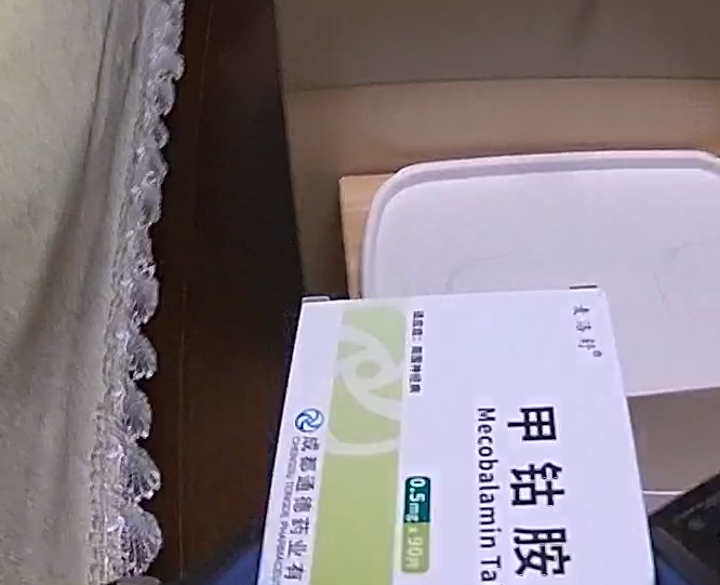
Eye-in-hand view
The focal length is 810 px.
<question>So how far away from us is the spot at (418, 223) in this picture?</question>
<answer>Around 521 mm.</answer>
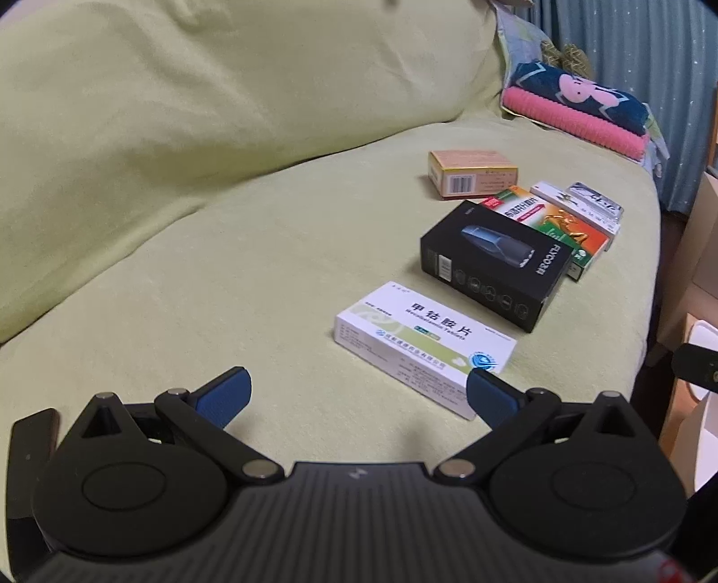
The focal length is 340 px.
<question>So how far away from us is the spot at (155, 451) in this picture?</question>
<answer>Around 58 mm.</answer>
